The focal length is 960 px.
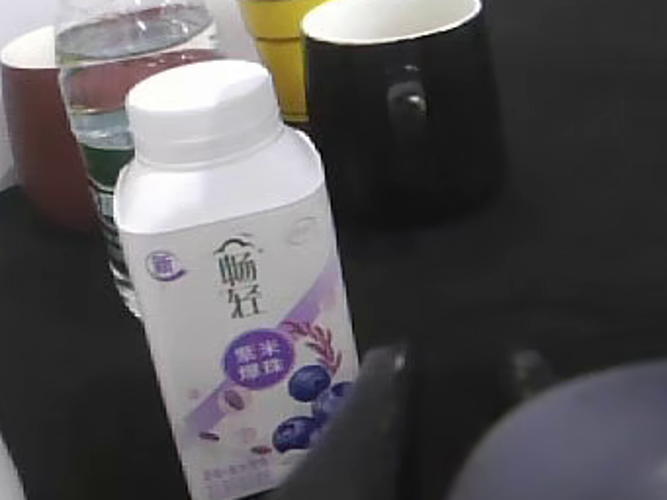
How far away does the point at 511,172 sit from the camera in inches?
17.05

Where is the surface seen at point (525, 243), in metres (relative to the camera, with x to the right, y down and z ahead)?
(0.076, -0.002, 0.379)

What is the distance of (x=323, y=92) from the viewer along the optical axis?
1.306 feet

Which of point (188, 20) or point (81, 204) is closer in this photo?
point (188, 20)

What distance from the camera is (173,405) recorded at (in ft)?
0.90

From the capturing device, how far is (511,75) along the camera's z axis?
539mm

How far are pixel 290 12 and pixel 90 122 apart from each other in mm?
182

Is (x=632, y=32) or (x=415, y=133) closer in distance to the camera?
(x=415, y=133)

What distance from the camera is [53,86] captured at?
418 mm

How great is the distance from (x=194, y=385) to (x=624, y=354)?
0.453 ft

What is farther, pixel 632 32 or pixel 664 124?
pixel 632 32

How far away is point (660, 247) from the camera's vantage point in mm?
359

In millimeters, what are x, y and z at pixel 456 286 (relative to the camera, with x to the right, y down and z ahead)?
(46, 14, 362)

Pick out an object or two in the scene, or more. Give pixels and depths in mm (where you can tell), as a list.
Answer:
- gray loop handle (648,467)
- black mug (403,98): 370 mm

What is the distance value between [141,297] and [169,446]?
0.07 m

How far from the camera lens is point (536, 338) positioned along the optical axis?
0.33 metres

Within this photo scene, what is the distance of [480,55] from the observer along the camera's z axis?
40.0cm

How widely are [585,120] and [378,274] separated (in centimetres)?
16.1
